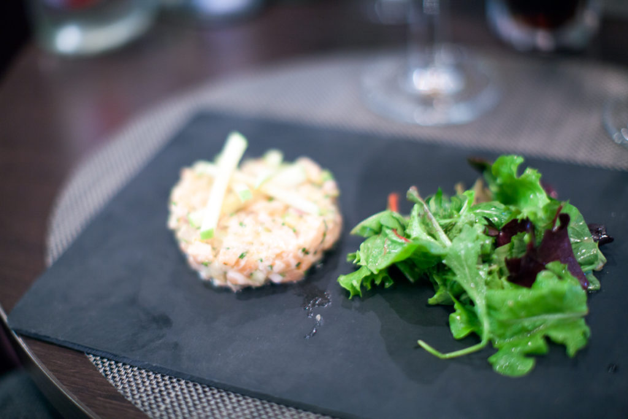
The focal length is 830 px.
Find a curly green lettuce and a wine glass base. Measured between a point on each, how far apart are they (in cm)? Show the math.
Curly green lettuce: at (490, 264), depth ≈ 34.8 cm
Wine glass base: at (427, 100), depth ≈ 51.6 cm
Offset across the image ≈ 9.1 cm
Depth offset = 51.6 - 34.8 = 16.8 cm
Total distance = √(offset across the image² + depth offset²) = √(9.1² + 16.8²) = 19.1 cm
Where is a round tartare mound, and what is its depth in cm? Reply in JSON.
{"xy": [257, 222], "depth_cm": 38.3}
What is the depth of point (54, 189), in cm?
46.9
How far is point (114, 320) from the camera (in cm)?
36.7
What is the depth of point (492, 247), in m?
0.35
